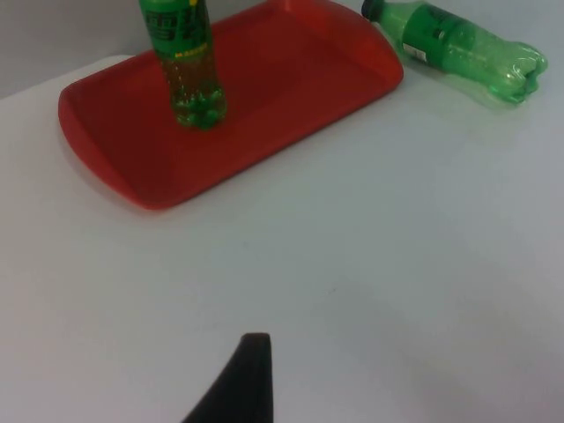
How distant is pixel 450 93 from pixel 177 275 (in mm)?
373

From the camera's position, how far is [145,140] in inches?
23.89

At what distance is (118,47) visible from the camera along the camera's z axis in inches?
28.55

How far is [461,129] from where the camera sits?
0.585 meters

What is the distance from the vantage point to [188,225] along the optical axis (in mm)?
527

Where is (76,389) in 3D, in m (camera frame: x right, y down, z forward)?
(-0.163, 0.132, 0.426)

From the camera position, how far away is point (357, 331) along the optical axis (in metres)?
0.439

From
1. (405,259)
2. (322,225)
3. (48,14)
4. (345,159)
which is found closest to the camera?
(405,259)

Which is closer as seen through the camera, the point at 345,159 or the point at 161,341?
the point at 161,341

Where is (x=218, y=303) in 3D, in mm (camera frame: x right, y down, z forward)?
(-57, 71, 466)

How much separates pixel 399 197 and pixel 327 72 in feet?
0.715

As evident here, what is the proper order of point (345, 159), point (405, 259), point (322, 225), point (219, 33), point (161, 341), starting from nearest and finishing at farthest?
1. point (161, 341)
2. point (405, 259)
3. point (322, 225)
4. point (345, 159)
5. point (219, 33)

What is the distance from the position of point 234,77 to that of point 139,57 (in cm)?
12.8

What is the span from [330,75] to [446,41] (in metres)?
0.136

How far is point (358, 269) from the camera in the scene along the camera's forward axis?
47.8 cm

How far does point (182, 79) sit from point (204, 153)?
3.12 inches

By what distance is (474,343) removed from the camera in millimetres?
425

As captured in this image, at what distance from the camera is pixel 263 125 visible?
1.999 feet

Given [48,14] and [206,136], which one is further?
[48,14]

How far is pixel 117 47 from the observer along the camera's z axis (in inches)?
28.55

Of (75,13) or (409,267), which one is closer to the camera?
(409,267)

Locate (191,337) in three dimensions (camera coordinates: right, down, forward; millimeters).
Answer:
(-77, 96, 448)

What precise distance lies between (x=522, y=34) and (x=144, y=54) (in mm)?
479
